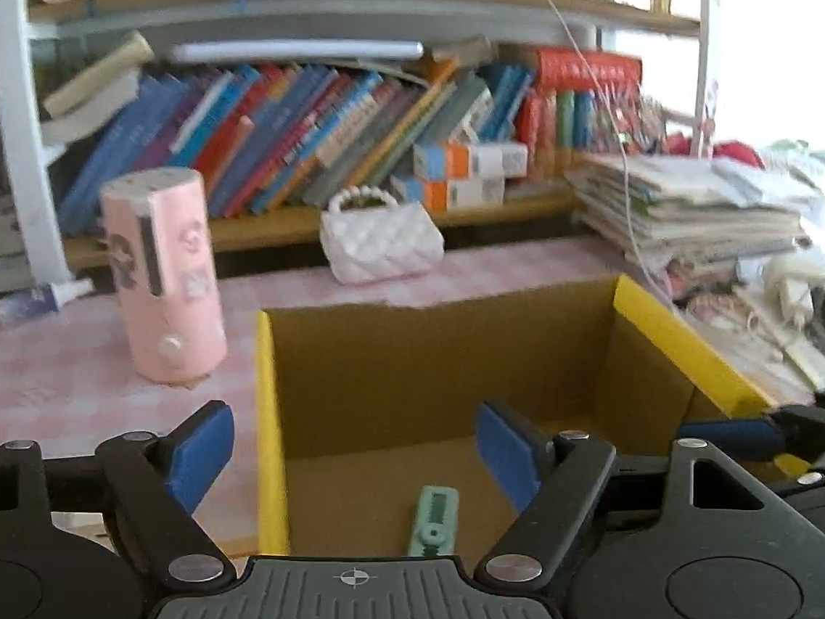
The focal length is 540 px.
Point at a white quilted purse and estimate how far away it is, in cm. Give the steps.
Position in the image: (381, 239)
Edges: (321, 242), (433, 222)
Span in the image = √((433 − 321)² + (242 − 222)²) = 114 px
True span ≈ 12.6 cm
Distance from the camera = focal length × true span / span in the image = 540 × 12.6 / 114 = 59.7 cm
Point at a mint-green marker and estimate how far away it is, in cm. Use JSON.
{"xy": [433, 519], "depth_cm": 28.0}
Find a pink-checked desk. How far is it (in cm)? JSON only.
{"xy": [14, 359], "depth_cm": 44.6}
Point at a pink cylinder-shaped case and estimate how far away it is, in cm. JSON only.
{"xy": [167, 279], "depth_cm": 38.3}
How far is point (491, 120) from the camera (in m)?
0.708
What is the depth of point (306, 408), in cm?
32.7
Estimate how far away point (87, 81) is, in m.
0.527
